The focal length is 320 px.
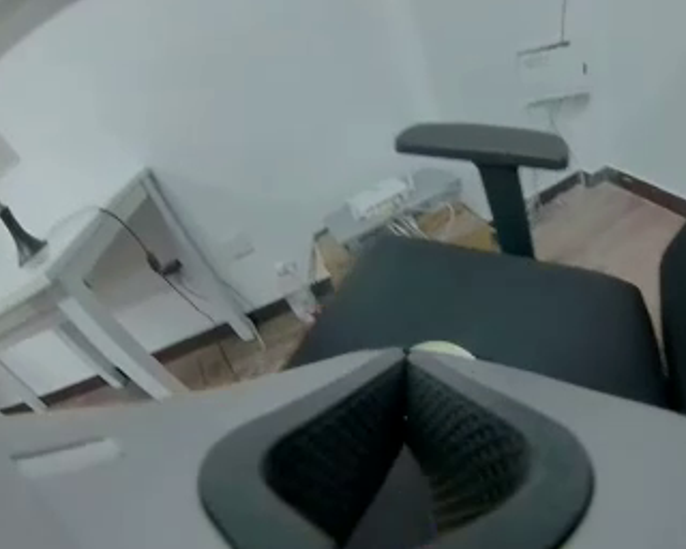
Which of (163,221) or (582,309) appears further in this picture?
(163,221)

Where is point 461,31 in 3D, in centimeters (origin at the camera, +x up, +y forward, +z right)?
(76.7, 78.6, 36.0)

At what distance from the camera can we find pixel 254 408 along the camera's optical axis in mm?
83

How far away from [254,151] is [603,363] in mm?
1031

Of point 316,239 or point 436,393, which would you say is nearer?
point 436,393

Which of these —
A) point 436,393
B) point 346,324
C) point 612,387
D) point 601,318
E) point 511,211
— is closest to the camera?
point 436,393

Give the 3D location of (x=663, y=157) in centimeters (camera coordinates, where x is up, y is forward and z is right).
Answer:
(35.9, 75.7, 114.4)

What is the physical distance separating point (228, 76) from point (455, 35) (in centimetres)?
73.1

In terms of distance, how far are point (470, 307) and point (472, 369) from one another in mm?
349

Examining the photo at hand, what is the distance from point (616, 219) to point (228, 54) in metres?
1.50

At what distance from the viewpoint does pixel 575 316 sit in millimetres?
353

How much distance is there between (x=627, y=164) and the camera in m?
0.94

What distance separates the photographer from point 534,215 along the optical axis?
3.824ft

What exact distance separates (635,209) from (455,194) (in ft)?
2.65

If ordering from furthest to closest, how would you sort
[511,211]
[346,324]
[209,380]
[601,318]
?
1. [209,380]
2. [346,324]
3. [511,211]
4. [601,318]

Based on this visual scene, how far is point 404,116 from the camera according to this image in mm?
987

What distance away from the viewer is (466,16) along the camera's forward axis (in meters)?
0.75

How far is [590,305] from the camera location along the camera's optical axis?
13.84 inches

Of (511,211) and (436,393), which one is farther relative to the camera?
(511,211)

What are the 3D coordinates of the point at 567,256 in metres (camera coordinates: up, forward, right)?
(0.032, 0.990, 0.793)

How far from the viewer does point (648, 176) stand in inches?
34.37

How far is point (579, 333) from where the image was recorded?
1.112 ft

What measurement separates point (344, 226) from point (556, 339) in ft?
2.39
